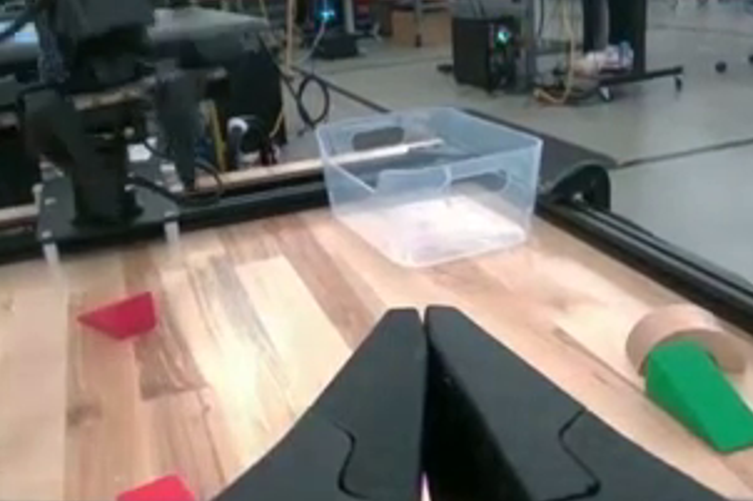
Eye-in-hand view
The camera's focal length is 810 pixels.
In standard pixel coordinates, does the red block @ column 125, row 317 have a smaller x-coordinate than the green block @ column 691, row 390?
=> yes
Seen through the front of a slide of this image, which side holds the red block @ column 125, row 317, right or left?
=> left
